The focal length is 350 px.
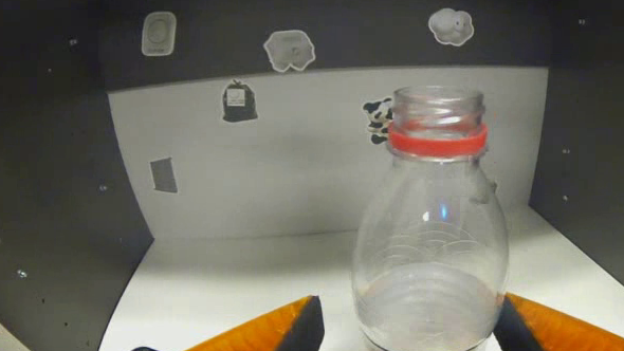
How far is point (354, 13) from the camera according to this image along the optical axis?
29.3 cm

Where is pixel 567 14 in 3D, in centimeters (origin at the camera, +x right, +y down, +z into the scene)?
(26.2, -19.6, 24.5)

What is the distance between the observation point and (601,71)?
218 millimetres

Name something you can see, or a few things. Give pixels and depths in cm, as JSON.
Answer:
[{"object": "white shelf", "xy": [209, 283], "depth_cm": 33.9}, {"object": "bottle", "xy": [432, 253], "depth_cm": 9.3}]

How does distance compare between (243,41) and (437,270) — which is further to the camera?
(243,41)

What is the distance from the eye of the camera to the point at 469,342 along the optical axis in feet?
0.340

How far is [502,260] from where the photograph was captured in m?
0.097

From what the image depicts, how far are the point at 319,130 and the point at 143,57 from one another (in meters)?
0.216

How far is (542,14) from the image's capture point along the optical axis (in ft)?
0.910

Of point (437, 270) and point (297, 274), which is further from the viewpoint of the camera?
point (297, 274)

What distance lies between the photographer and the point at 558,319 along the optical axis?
0.317 ft

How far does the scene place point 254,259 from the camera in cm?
37.6

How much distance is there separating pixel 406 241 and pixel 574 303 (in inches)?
10.47

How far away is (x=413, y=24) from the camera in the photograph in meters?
0.296

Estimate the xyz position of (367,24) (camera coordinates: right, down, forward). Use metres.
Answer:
(0.047, -0.167, 0.298)

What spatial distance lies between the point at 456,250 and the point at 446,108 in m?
0.048

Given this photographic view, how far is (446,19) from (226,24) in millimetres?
224

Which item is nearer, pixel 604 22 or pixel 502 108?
pixel 604 22
